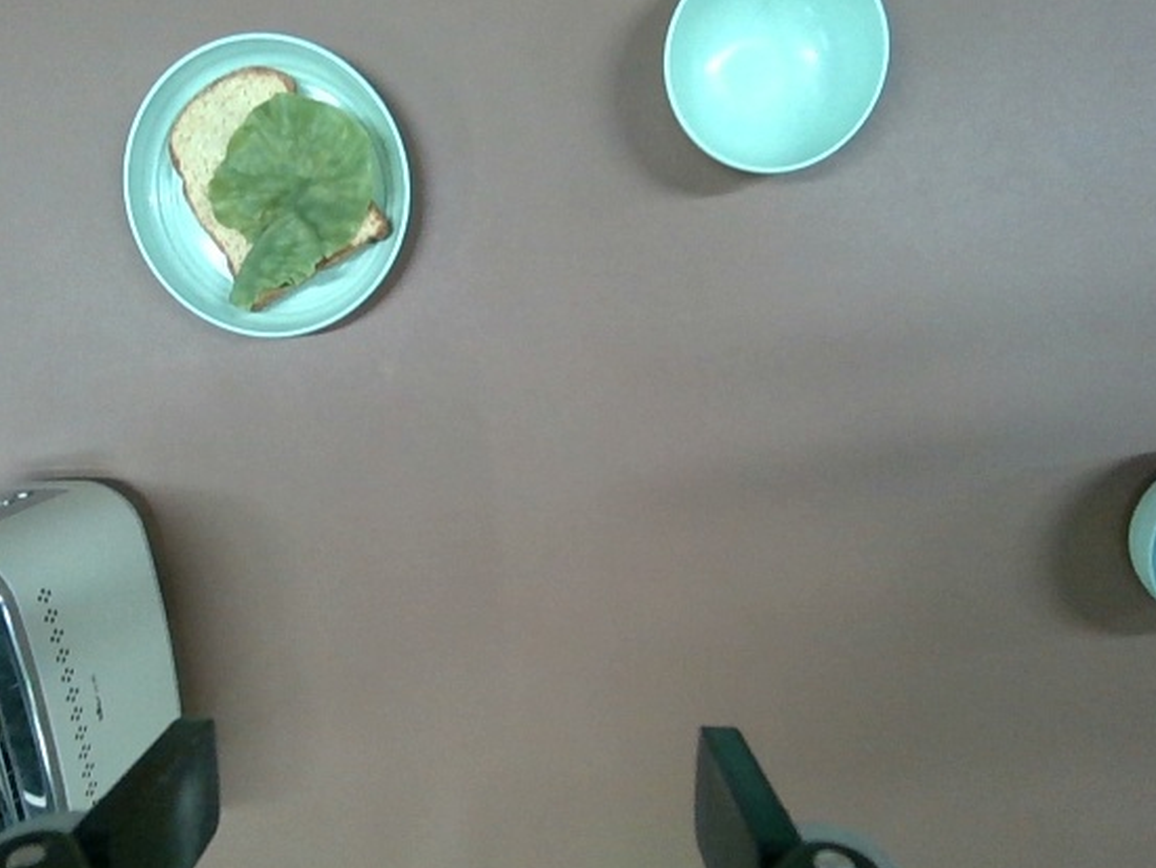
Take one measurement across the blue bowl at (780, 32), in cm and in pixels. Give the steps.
Actual span ~ 13.4 cm
Edges: (665, 62), (888, 62)
Span in the image = 888 - 665 = 223 px
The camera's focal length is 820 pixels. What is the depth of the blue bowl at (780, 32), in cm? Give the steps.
Depth = focal length * actual span / span in the image = 820 * 13.4 / 223 = 49.3 cm
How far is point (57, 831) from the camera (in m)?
0.112
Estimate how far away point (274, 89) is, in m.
0.544
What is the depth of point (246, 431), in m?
0.616
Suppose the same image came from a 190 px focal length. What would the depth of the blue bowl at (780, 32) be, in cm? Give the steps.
Depth = focal length * actual span / span in the image = 190 * 13.4 / 223 = 11.4 cm
